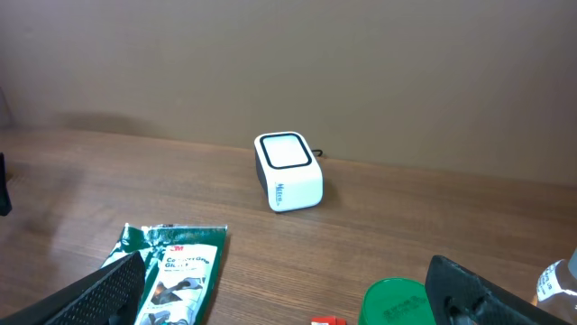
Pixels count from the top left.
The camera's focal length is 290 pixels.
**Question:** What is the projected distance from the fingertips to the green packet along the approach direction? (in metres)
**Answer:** Around 0.206m

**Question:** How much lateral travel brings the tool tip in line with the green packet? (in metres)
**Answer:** Left: 0.128m

